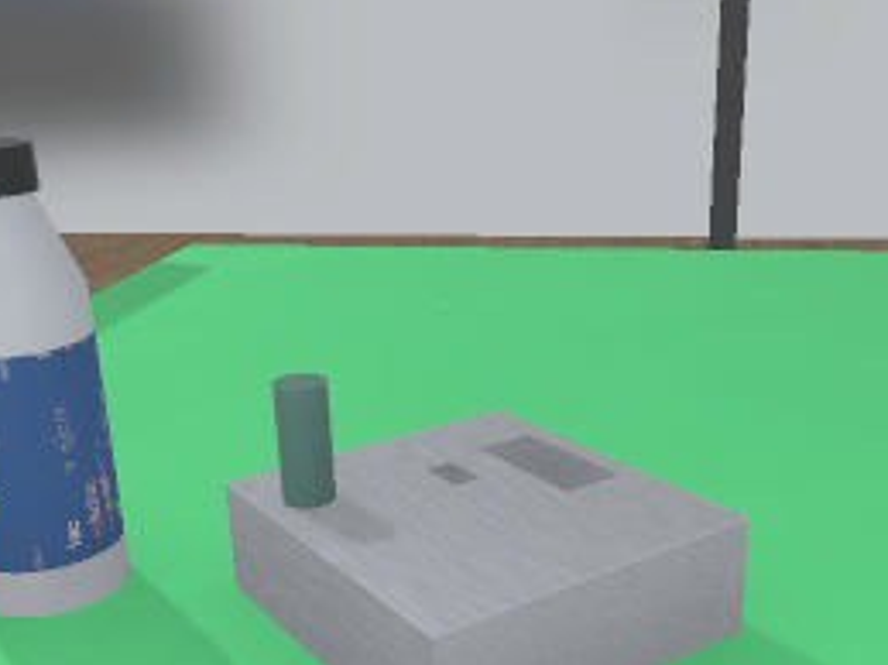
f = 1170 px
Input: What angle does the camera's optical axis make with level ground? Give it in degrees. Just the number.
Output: 16
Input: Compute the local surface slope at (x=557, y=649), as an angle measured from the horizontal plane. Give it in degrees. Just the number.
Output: 90
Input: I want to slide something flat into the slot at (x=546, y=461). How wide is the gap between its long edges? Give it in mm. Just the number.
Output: 20
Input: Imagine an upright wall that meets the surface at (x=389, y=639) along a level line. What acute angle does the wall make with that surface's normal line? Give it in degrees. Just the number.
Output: 90
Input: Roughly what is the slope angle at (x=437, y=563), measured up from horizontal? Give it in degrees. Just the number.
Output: 0
